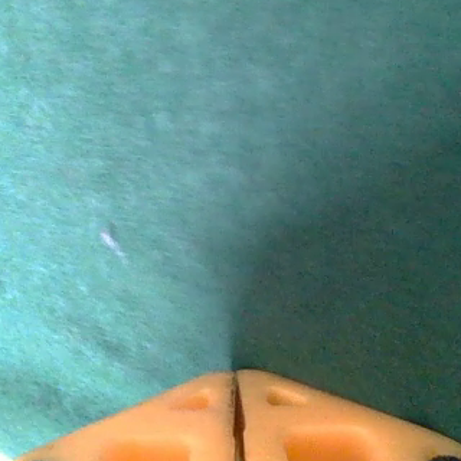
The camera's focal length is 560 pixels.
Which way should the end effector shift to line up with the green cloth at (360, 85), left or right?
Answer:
right
